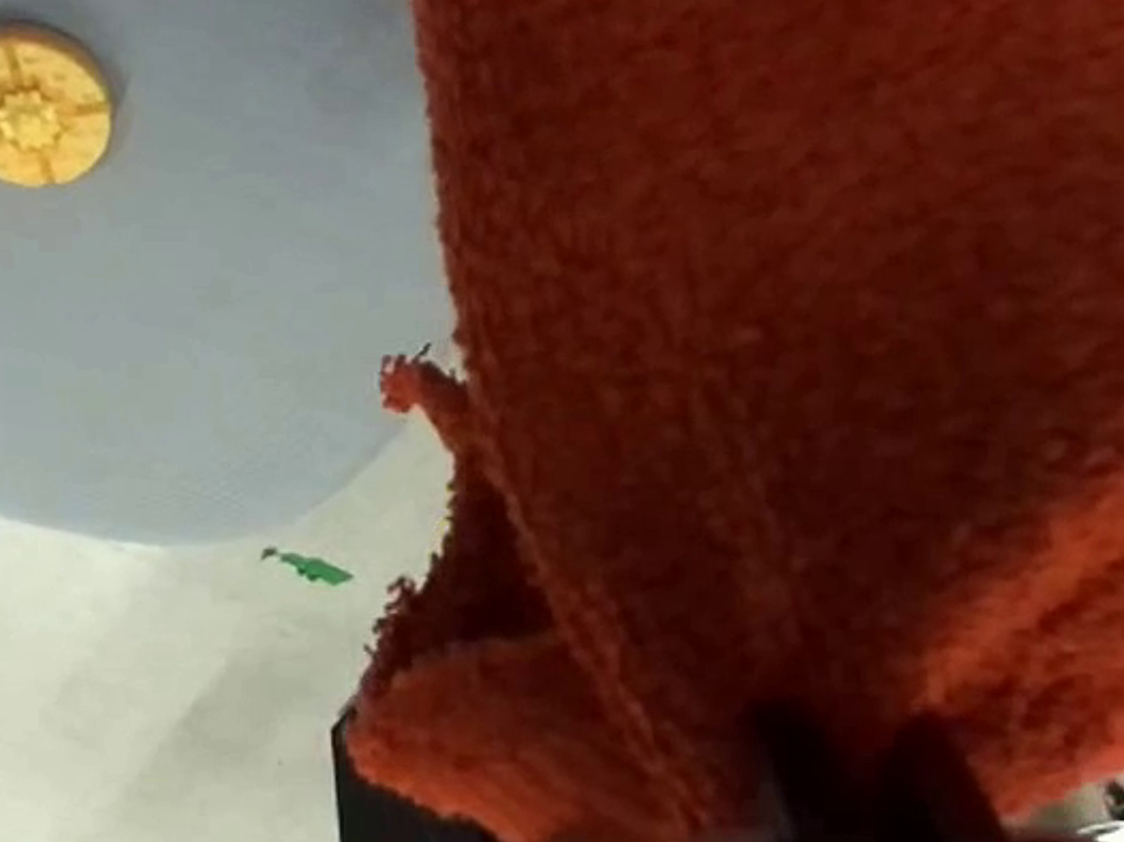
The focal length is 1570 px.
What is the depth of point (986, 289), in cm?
16.6
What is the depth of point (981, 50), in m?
0.17
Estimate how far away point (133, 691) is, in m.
1.67
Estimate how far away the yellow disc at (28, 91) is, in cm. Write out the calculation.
Real span ≈ 7.3 cm
Endpoints: (28, 26), (28, 186)
Span in the image = 186 - 26 = 160 px
Depth = focal length × real span / span in the image = 1570 × 7.3 / 160 = 71.6 cm
